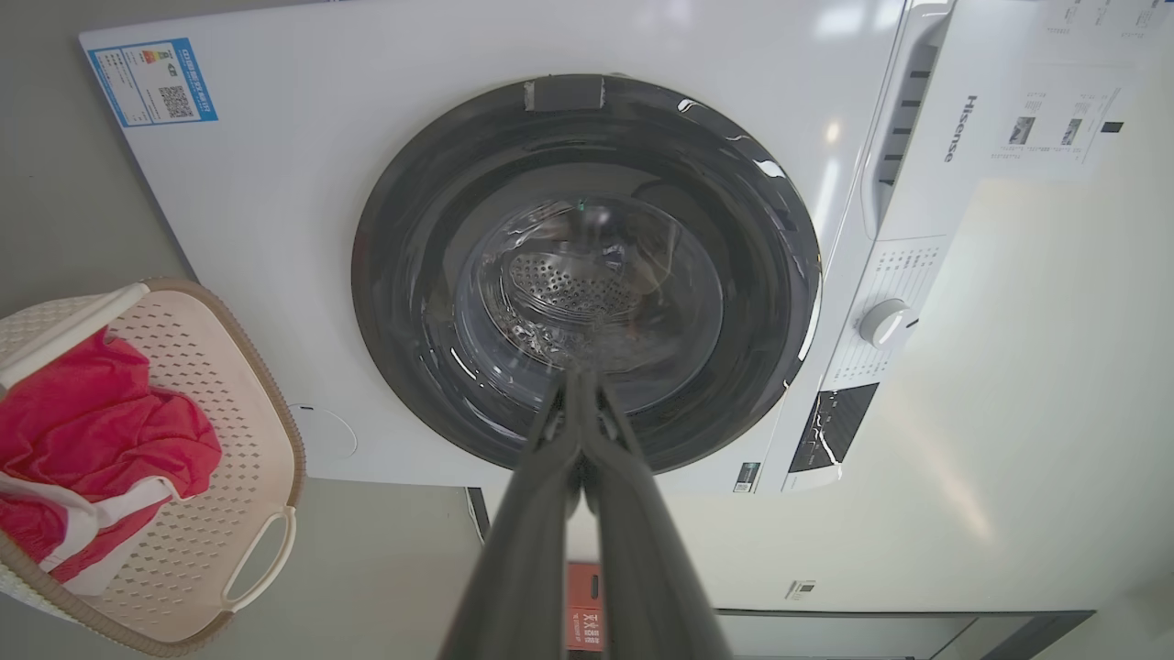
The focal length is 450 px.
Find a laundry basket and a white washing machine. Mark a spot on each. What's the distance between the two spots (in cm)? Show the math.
Laundry basket: pixel (165, 608), depth: about 41.2 cm
White washing machine: pixel (499, 191), depth: about 45.3 cm
Gap in the image plane: about 52.3 cm
Depth gap = 45.3 - 41.2 = 4.1 cm
Distance = sqrt(gap in the image plane^2 + depth gap^2) = sqrt(52.3^2 + 4.1^2) = 52.5 cm
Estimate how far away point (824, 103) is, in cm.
41.1
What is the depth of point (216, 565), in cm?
45.8
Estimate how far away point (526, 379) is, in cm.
62.9
